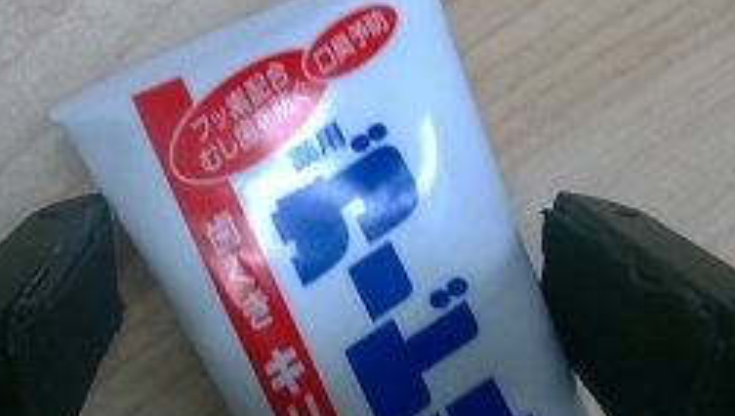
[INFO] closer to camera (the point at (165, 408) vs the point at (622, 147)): the point at (165, 408)
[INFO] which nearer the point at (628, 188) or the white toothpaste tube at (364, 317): the white toothpaste tube at (364, 317)
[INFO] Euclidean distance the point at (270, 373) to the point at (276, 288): 1 cm
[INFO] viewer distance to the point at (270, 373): 8 cm
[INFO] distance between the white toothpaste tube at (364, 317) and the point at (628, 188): 6 cm
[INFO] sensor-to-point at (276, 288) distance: 8 cm
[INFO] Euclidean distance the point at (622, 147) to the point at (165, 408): 9 cm
